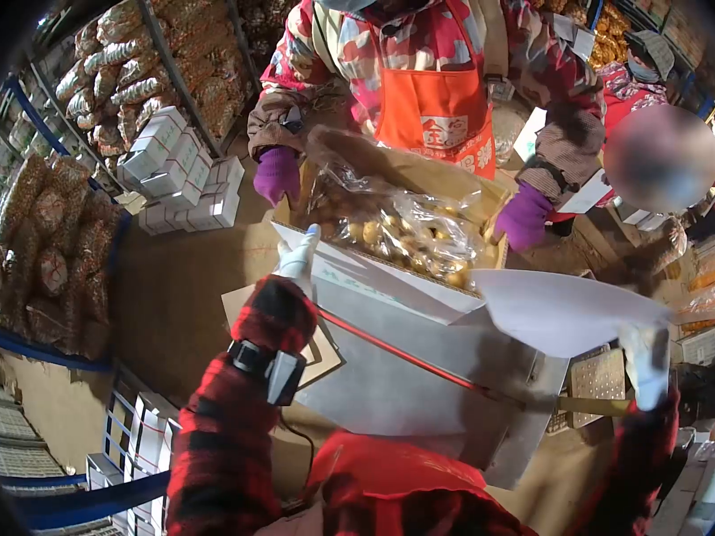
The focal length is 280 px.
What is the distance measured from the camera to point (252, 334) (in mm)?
314

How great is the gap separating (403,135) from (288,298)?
384 millimetres

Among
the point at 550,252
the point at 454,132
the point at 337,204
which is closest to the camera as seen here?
the point at 454,132

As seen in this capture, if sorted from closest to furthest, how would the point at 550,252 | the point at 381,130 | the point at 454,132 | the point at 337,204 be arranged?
the point at 454,132, the point at 381,130, the point at 337,204, the point at 550,252

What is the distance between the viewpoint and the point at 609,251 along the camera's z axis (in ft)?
5.796

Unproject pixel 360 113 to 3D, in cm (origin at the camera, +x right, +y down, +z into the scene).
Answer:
(0.4, -34.9, 54.9)

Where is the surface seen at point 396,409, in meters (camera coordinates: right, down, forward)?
(0.092, 0.342, 0.600)

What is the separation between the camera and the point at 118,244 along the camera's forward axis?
1.641 metres

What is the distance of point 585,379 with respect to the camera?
2.834 ft

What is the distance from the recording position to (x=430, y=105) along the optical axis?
1.312 feet

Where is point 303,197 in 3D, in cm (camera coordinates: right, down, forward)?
(-11.5, -15.0, 56.3)

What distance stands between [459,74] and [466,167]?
260mm

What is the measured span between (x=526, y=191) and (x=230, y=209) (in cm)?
169.7

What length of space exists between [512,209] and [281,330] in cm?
39.6

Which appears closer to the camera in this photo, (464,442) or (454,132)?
(454,132)

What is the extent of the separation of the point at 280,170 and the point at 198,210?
56.64 inches

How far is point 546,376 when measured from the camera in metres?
0.589

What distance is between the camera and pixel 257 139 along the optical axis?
446 mm

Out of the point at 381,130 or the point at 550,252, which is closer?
the point at 381,130

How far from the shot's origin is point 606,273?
1.660 meters

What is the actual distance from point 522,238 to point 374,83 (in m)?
0.376

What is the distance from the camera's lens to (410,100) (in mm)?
405

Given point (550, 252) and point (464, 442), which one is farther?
point (550, 252)
